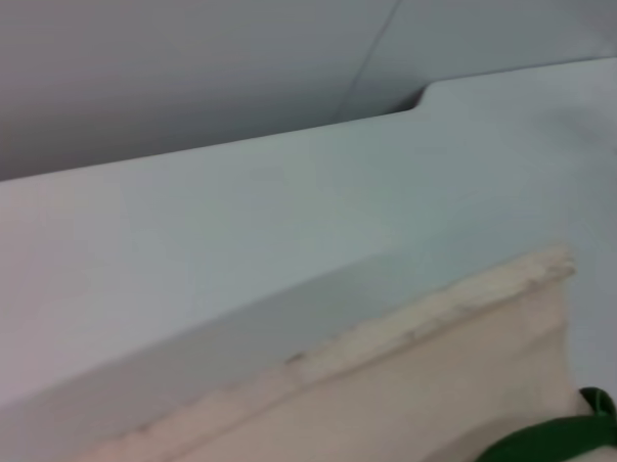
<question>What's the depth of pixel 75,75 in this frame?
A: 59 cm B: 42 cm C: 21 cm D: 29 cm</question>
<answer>D</answer>
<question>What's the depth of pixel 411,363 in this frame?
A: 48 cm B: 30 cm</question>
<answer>B</answer>
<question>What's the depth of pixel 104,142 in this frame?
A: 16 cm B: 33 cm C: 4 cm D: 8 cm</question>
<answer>B</answer>
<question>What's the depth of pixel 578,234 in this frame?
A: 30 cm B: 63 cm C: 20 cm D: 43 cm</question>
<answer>D</answer>
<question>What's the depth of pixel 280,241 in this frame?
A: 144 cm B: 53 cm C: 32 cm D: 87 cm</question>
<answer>C</answer>
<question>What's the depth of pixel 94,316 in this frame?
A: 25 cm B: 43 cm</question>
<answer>A</answer>
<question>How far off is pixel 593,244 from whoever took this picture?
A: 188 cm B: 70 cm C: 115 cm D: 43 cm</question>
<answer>D</answer>
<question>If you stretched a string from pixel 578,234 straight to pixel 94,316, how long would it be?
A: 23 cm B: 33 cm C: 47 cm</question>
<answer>B</answer>
